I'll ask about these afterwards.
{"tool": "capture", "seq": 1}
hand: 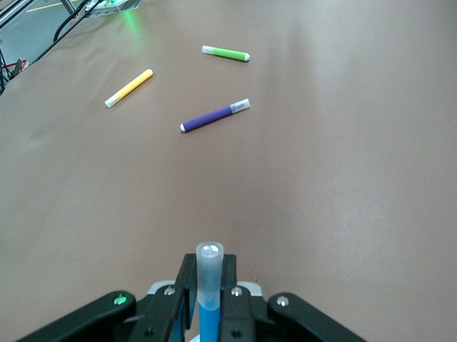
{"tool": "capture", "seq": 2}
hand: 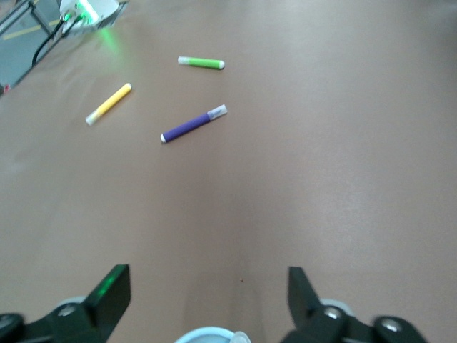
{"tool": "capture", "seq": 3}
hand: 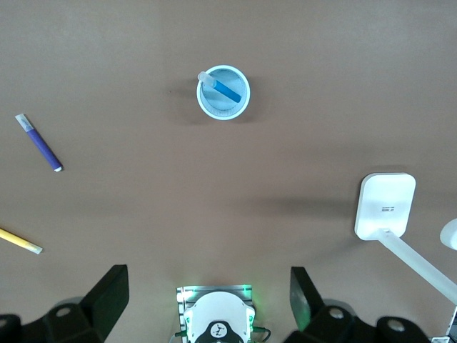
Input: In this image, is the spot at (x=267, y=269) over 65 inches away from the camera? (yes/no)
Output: no
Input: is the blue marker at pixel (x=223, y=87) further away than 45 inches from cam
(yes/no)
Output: no
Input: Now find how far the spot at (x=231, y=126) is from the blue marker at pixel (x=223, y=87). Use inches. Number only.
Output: 4.1
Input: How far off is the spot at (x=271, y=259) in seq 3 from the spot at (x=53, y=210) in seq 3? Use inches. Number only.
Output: 21.0
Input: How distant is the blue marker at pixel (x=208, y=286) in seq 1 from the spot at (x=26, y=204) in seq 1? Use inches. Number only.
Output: 19.4
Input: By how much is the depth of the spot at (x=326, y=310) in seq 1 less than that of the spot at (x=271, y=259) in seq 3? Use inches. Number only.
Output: 15.9
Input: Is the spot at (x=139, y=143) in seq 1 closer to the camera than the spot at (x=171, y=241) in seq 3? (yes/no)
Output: yes
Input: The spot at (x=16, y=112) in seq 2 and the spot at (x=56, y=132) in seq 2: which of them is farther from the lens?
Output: spot at (x=16, y=112) in seq 2
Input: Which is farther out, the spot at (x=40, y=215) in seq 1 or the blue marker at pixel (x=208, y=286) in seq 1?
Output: spot at (x=40, y=215) in seq 1
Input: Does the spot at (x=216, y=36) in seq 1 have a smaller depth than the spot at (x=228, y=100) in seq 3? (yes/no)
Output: no
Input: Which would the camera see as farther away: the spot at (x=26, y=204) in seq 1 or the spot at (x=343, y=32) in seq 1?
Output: spot at (x=343, y=32) in seq 1
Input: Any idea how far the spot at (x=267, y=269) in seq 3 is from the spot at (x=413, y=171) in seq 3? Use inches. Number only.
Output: 16.3
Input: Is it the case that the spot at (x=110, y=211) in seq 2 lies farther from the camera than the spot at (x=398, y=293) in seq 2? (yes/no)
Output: yes
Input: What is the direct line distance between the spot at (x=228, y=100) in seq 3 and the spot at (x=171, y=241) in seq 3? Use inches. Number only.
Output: 14.1
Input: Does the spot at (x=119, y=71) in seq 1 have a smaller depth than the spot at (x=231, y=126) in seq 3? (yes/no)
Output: no
